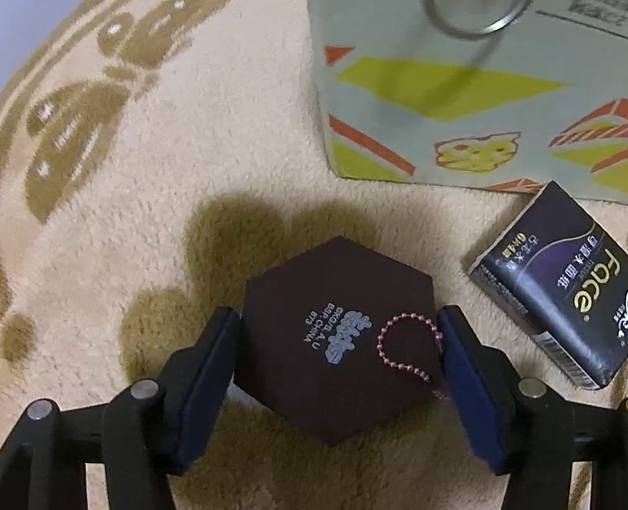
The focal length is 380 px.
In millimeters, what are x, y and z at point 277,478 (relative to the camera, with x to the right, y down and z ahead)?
(-13, 76, 113)

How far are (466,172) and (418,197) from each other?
22 mm

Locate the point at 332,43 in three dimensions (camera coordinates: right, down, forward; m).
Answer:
(0.004, -0.048, 0.077)

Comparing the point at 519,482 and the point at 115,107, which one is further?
the point at 115,107

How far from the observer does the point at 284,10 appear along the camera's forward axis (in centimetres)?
18.1

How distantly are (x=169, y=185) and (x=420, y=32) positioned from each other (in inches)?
4.67

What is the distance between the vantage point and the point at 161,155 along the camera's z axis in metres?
0.16

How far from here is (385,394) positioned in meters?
0.10

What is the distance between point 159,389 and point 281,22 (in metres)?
0.18

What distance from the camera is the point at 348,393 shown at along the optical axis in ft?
0.35

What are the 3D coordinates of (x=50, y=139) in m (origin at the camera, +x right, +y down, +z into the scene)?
(-0.162, -0.064, 0.184)

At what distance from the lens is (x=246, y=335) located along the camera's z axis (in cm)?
11.9

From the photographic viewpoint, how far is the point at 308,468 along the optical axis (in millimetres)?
114

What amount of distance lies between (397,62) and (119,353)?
13.7 cm

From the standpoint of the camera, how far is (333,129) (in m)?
0.11

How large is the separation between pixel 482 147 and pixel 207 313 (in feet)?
0.36

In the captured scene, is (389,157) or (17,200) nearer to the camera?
(389,157)

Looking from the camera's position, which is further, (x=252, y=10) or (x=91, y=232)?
(x=252, y=10)

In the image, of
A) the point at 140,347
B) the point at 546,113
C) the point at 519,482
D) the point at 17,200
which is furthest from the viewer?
the point at 17,200

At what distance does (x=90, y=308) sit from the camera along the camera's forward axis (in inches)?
5.49

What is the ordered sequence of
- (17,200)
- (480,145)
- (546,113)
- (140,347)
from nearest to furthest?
(546,113) < (480,145) < (140,347) < (17,200)

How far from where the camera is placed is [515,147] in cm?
10.6

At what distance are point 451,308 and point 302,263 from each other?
51mm
